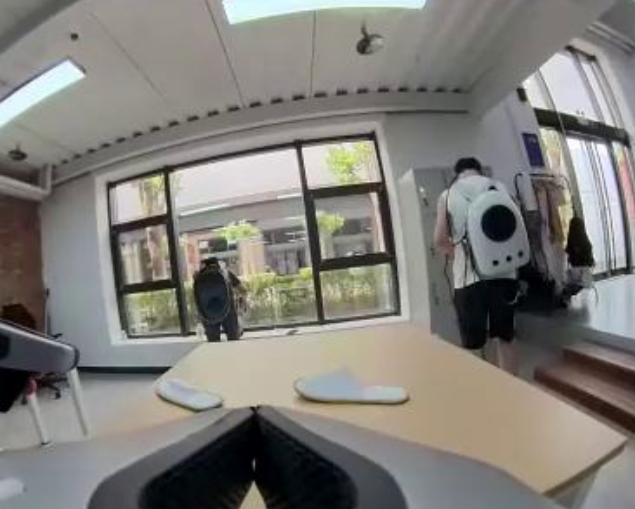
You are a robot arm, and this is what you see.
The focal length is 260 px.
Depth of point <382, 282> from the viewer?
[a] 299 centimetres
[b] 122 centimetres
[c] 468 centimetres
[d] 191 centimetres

a

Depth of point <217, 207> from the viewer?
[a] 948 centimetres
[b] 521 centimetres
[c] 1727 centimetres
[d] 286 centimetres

d

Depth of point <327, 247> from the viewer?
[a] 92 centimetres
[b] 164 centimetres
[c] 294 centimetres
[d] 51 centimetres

c

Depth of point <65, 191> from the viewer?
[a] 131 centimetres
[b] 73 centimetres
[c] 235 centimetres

c

